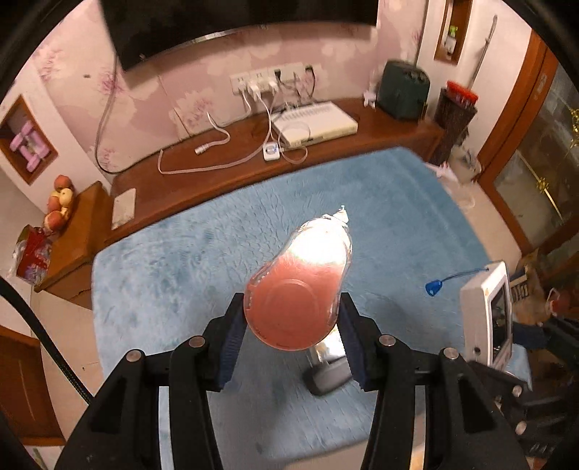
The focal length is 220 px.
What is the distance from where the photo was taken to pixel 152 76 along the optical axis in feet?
1.836

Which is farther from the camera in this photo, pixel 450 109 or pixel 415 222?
pixel 450 109

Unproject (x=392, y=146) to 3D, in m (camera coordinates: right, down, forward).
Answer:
(0.481, -0.451, 0.902)

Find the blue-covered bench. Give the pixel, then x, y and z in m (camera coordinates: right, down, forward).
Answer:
(181, 274), at (-0.151, 0.045, 0.281)

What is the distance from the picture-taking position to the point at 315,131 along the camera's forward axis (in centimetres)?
79.3

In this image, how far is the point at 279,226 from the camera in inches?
12.13

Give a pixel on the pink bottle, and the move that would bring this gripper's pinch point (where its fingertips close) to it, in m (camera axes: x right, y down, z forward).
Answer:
(300, 289), offset (0.005, -0.012, -0.027)

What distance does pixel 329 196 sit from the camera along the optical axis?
328 mm

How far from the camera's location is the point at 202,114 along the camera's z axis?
82.4 centimetres

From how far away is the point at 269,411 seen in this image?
0.662ft

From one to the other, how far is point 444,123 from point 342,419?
1.428m

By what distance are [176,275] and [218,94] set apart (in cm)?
85.9

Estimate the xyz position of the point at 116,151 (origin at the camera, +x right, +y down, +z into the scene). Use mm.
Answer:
(-819, -426, 743)

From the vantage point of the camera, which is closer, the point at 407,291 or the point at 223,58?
the point at 407,291

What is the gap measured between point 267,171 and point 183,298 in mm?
599

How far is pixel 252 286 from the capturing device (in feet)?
0.339

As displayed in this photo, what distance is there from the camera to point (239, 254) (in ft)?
0.957

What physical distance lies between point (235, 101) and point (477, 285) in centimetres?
105.6

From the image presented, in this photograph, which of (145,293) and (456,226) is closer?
(145,293)
